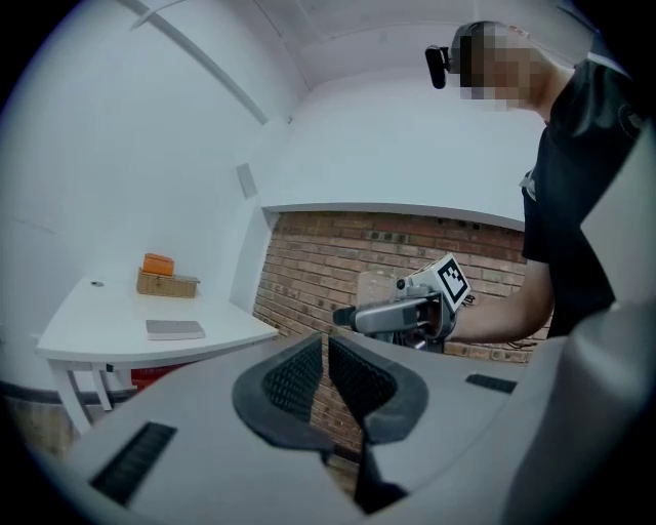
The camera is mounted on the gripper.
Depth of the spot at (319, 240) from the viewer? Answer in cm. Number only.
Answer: 90.3
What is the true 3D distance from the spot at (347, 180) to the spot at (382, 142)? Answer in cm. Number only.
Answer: 32.4
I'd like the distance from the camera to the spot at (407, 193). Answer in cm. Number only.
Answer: 60.5
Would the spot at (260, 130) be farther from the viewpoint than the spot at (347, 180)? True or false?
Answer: True
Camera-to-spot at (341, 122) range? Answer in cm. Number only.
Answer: 86.5
